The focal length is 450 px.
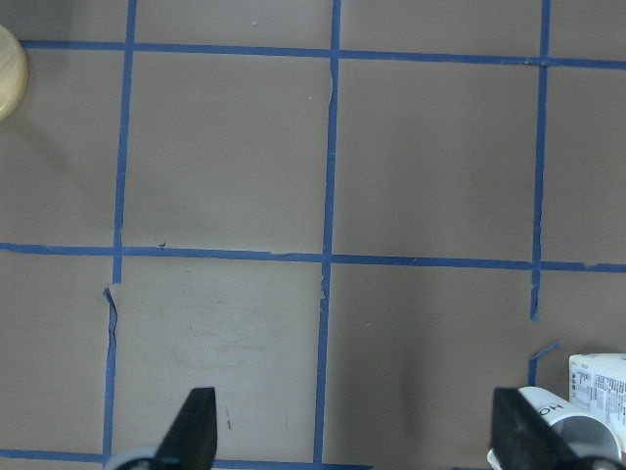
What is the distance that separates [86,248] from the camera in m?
0.520

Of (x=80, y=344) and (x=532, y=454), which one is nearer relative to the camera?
(x=532, y=454)

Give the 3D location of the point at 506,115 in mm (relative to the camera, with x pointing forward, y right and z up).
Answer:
(523, 220, 140)

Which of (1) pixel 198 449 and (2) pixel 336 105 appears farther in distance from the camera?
(2) pixel 336 105

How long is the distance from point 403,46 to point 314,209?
21.5 cm

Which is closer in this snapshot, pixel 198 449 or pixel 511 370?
pixel 198 449

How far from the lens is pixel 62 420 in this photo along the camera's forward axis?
0.515 m

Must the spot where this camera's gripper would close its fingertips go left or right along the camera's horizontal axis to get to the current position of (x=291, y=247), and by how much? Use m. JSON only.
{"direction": "left", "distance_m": 0.039}

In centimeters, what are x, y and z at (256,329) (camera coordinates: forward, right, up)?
(51.7, -6.7, -10.6)

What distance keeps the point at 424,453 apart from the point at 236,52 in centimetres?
50.7

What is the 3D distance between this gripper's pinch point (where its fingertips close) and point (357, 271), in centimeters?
36.1

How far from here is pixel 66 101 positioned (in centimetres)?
52.5

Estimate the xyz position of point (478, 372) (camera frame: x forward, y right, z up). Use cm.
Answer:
(51.5, 18.5, -15.4)

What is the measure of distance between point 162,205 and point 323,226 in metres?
0.186

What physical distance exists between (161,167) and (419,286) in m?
0.325

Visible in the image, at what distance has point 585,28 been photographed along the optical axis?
0.525 meters

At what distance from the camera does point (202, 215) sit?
0.521 metres

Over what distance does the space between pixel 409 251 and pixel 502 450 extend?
0.388 metres

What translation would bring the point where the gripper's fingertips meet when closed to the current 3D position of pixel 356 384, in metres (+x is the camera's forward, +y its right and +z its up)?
(0.355, 0.034, -0.110)

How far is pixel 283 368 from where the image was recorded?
516 mm

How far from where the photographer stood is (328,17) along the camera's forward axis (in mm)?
527

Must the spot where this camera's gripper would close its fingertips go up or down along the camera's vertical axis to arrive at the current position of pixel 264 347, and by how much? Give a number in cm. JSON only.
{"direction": "down", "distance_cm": 6.8}

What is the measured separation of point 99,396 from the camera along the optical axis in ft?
1.692

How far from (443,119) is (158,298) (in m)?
0.385

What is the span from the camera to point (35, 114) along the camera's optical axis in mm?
525
